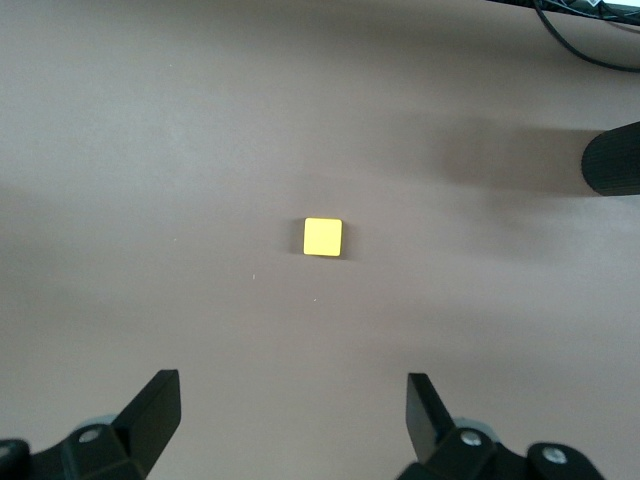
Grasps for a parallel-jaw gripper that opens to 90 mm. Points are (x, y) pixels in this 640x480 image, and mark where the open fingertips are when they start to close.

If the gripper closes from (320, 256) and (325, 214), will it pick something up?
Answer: Yes

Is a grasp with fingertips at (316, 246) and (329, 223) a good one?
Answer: No

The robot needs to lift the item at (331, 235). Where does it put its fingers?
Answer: [[298, 235], [346, 236]]

